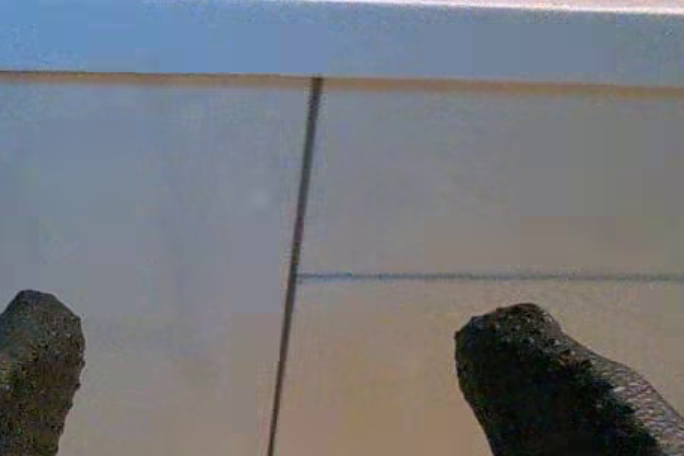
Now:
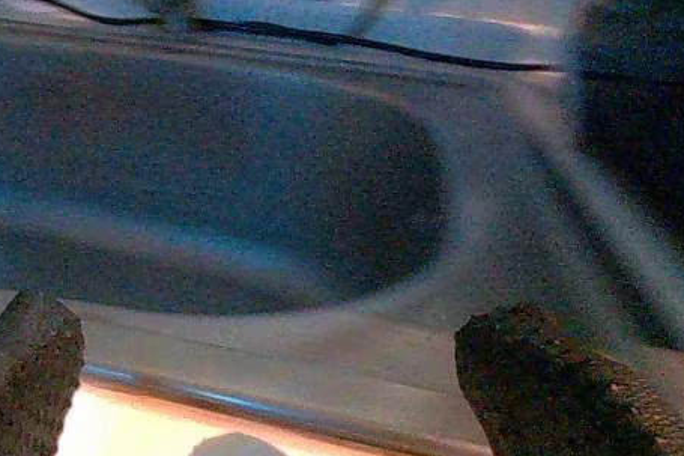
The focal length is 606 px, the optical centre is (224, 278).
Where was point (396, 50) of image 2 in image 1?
out of view
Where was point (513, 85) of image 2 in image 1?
out of view
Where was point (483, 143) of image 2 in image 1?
out of view
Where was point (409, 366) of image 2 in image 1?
out of view
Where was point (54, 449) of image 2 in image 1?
on the gripper
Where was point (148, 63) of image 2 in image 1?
out of view
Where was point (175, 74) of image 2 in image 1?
out of view
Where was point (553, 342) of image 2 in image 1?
on the gripper
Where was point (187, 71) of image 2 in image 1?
out of view
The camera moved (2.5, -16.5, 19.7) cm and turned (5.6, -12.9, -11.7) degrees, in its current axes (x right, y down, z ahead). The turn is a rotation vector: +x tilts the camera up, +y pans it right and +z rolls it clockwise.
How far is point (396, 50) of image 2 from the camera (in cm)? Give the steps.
Same point in image 1: out of view, so can't triangulate
Depth by eye ≈ 50.0 cm
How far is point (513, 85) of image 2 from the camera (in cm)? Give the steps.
Same point in image 1: out of view, so can't triangulate
Depth by eye ≈ 43.7 cm
